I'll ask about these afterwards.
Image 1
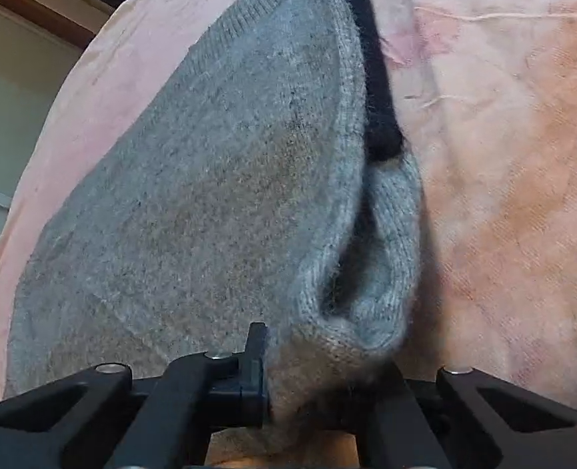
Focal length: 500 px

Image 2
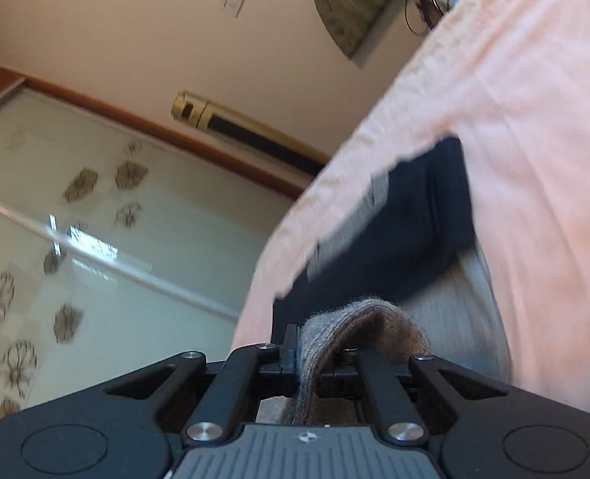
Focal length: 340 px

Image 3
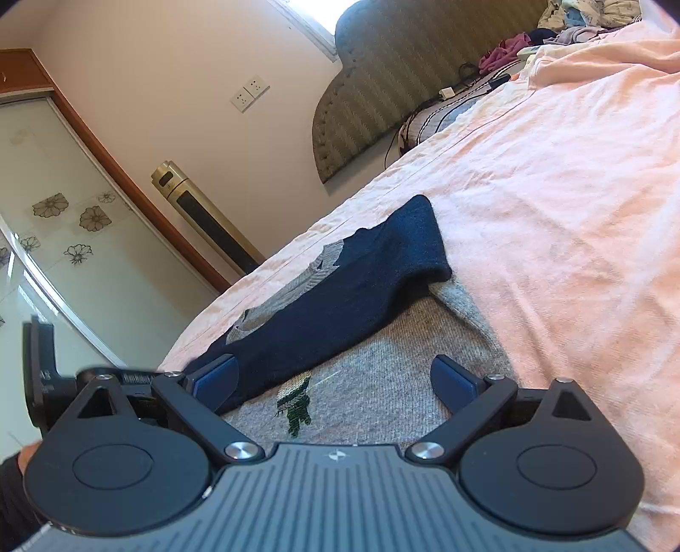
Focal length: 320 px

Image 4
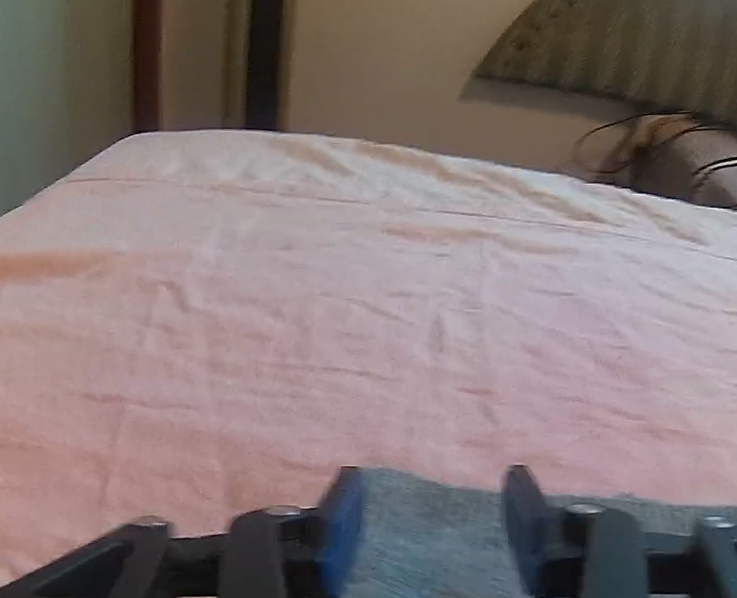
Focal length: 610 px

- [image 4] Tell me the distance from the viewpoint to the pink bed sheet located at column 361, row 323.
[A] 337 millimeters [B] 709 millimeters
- A
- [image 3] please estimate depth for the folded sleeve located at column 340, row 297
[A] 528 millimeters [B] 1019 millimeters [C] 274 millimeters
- C
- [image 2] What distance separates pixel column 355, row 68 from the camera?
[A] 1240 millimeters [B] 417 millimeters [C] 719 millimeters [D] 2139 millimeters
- A
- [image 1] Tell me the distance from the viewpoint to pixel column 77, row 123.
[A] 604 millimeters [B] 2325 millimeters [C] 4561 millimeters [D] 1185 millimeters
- A
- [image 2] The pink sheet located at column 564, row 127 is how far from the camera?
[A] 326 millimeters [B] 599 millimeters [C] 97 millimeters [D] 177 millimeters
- D
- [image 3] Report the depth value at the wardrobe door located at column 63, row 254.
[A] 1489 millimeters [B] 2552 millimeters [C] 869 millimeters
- C
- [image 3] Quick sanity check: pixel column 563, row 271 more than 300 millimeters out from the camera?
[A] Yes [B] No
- B
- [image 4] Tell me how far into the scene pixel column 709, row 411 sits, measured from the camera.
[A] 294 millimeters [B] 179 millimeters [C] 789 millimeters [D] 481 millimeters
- A
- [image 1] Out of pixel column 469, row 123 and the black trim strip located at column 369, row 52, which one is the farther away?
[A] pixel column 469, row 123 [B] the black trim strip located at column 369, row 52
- B
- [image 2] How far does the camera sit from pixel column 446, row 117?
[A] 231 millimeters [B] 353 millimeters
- B
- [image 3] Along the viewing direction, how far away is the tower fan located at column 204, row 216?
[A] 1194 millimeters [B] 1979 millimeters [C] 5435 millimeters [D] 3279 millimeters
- A
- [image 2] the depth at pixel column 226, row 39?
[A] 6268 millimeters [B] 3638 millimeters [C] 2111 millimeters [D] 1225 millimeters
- D
